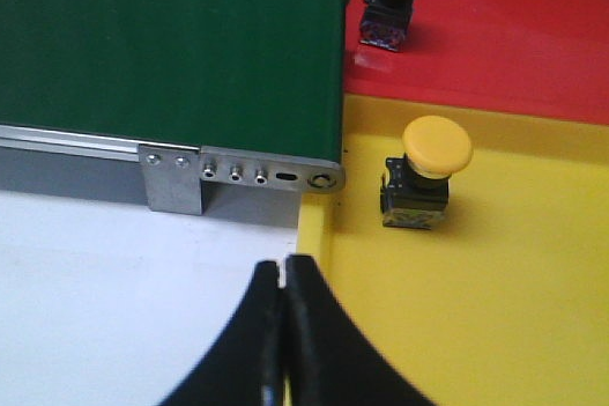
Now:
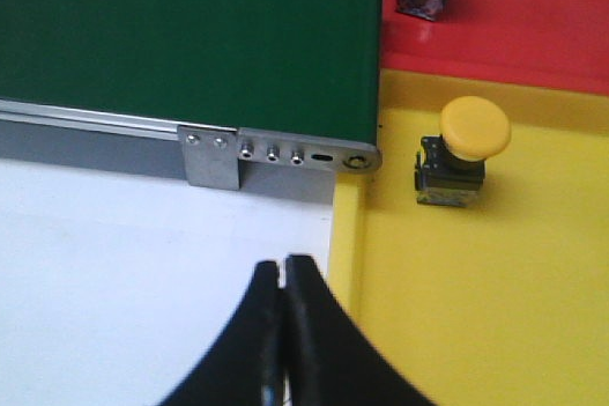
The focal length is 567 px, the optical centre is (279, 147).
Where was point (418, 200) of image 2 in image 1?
[384, 223]
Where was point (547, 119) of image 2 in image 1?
[508, 144]
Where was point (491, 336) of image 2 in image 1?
[460, 359]
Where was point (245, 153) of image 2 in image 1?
[207, 172]
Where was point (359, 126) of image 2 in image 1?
[324, 145]
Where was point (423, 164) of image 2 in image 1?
[388, 185]
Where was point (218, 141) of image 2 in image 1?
[180, 161]
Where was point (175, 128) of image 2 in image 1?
[135, 148]
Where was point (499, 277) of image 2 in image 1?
[467, 299]
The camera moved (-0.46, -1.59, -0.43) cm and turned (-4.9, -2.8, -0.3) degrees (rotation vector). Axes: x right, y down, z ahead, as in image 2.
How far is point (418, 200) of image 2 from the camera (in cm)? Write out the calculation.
Match in image 1: (384, 223)
Lens distortion: small
Without the rotation = (384, 223) rotated by (4.9, 2.8, 0.3) degrees = (412, 175)
Shift in y = 175 − 200 = -25 px
Pixels from centre = 175 − 147 = 28 px
Depth = (focal length × move down − pixels from centre × move ahead) / shift = (567 × (-1.59) − 28 × (-0.43)) / (-25) = (-901.53 − (-12.04)) / (-25) = -889.49 / (-25) = 35.6 cm
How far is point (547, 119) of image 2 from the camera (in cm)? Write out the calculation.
Match in image 1: (508, 144)
Lens distortion: small
Without the rotation = (508, 144) rotated by (4.9, 2.8, 0.3) degrees = (542, 96)
Shift in y = 96 − 119 = -23 px
Pixels from centre = 96 − 147 = -51 px
Depth = (focal length × move down − pixels from centre × move ahead) / shift = (567 × (-1.59) − (-51) × (-0.43)) / (-23) = (-901.53 − 21.93) / (-23) = -923.46 / (-23) = 40.2 cm
